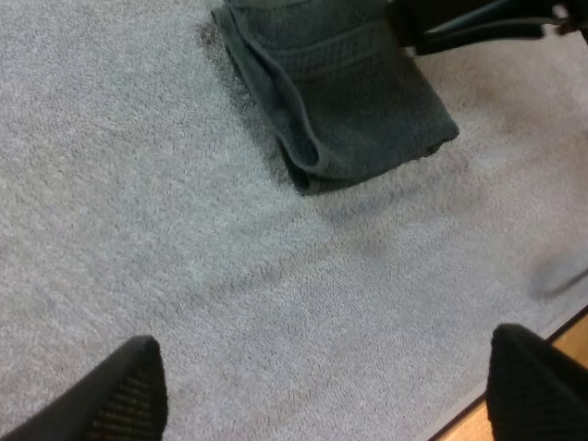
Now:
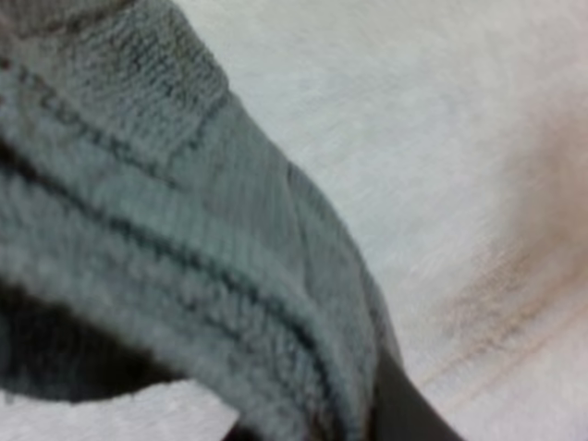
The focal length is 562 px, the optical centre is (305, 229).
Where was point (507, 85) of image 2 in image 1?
out of view
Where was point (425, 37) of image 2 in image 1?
out of view
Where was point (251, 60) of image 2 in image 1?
out of view
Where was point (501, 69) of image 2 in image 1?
out of view
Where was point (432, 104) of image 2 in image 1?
out of view
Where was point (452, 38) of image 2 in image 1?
out of view
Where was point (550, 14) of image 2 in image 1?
out of view
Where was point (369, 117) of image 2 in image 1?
out of view
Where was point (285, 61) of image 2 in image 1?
out of view
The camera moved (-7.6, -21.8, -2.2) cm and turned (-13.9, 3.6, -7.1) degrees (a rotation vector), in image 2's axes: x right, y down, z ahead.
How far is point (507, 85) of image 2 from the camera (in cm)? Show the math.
Match in image 1: out of view, so can't triangulate
Depth: about 46.2 cm
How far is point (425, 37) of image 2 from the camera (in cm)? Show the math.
Match in image 1: out of view, so can't triangulate
Depth: about 41.8 cm
